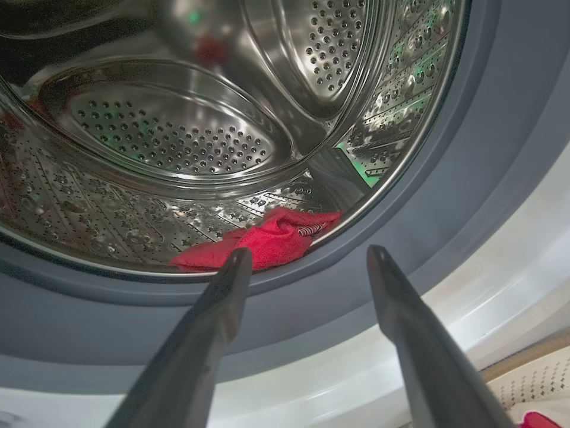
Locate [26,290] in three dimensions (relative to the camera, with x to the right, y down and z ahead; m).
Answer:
(-0.154, 0.046, 0.181)

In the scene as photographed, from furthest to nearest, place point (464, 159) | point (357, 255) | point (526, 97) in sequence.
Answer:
1. point (357, 255)
2. point (464, 159)
3. point (526, 97)

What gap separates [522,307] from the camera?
20.9cm

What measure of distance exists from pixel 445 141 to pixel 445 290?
0.352ft

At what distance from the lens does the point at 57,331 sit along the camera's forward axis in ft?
0.584

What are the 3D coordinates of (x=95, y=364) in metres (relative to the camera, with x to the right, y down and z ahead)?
(-0.112, 0.088, 0.178)

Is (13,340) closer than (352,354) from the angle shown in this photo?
Yes

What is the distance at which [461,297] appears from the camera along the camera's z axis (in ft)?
0.694

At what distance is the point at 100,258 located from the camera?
0.238m

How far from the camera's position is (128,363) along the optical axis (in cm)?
18.8

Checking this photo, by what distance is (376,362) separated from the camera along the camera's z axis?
25.3cm

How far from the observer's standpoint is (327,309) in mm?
212

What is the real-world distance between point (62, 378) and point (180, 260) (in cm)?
12.2

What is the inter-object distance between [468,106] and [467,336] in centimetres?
18.4

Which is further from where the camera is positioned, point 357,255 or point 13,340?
point 357,255

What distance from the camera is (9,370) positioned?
15.4cm

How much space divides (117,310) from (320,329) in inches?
5.64
